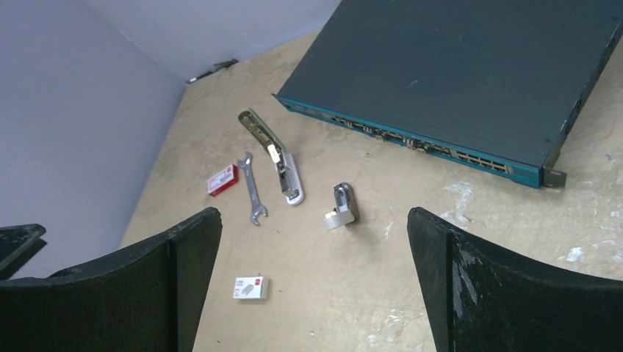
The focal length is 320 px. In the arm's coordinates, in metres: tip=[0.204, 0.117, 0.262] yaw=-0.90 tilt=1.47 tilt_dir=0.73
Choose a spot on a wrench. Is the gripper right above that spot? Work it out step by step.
Wrench: pixel (258, 209)
Going straight down, the gripper lands at: (446, 304)
Error right in the picture ≈ -0.274 m
Error up in the picture ≈ 0.181 m
Picture right, in the arm's axes = (cos(yaw), sin(yaw)) = (cos(-0.90), sin(-0.90)) = (0.622, -0.783)
Picture up, in the arm's axes = (-sin(yaw), cos(yaw)) = (0.783, 0.622)
Move = error right × picture right + error up × picture up = -0.274 × (0.622, -0.783) + 0.181 × (0.783, 0.622) = (-0.029, 0.327) m
Goal = tip + move = (0.204, 0.117) + (-0.029, 0.327) = (0.175, 0.444) m
Length of the move = √((-0.029)² + 0.327²) = 0.328 m
Lined up (within 0.02 m)? 0.328 ≥ 0.02, so no
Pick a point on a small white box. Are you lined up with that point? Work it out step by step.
Small white box: pixel (252, 286)
Going straight down, the gripper lands at: (446, 304)
Error right in the picture ≈ -0.261 m
Error up in the picture ≈ 0.049 m
Picture right, in the arm's axes = (cos(yaw), sin(yaw)) = (cos(-0.90), sin(-0.90)) = (0.622, -0.783)
Picture up, in the arm's axes = (-sin(yaw), cos(yaw)) = (0.783, 0.622)
Move = error right × picture right + error up × picture up = -0.261 × (0.622, -0.783) + 0.049 × (0.783, 0.622) = (-0.124, 0.235) m
Goal = tip + move = (0.204, 0.117) + (-0.124, 0.235) = (0.080, 0.352) m
Length of the move = √((-0.124)² + 0.235²) = 0.266 m
Lined up (within 0.02 m)? 0.266 ≥ 0.02, so no
